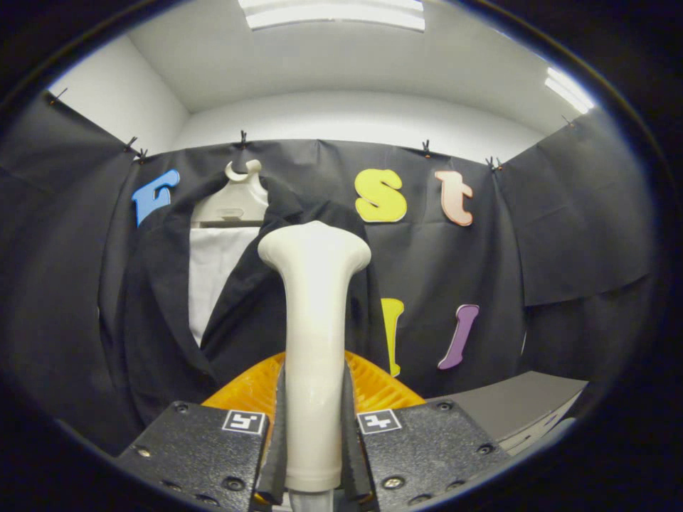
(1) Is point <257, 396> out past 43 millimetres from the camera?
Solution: yes
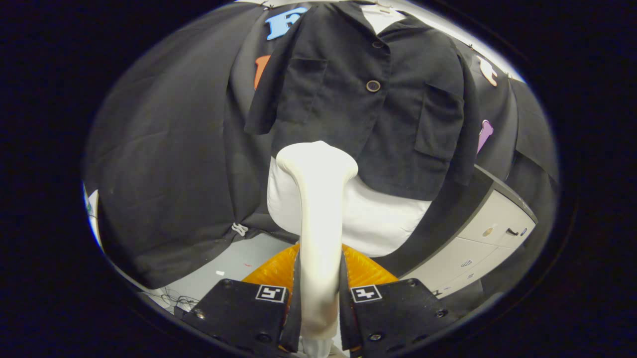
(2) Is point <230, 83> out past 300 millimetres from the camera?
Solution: yes
